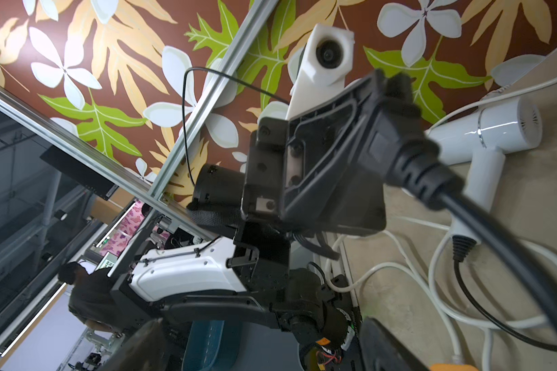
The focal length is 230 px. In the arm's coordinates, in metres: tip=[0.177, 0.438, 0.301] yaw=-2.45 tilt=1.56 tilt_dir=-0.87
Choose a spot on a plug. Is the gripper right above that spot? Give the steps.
Plug: at (390, 148)
Spot straight below the gripper: below the picture
Gap right in the picture ≈ 0.081 m
Gap up in the picture ≈ 0.016 m
Picture right, in the arm's axes = (cos(yaw), sin(yaw)) = (cos(-2.45), sin(-2.45)) = (-0.770, -0.638)
Picture up, in the arm's axes = (-sin(yaw), cos(yaw)) = (0.638, -0.770)
Move = gap right × picture right + gap up × picture up = 0.081 × (-0.770, -0.638) + 0.016 × (0.638, -0.770) = (-0.052, -0.064) m
Target = tip + move = (0.177, 0.438) + (-0.052, -0.064) = (0.125, 0.374) m
Length of the move = √((-0.052)² + (-0.064)²) = 0.082 m
Lined up (within 0.02 m)? 0.082 ≥ 0.02, so no
